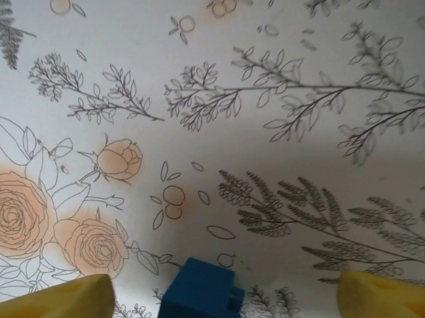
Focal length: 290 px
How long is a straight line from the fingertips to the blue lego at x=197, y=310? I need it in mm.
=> about 13 mm
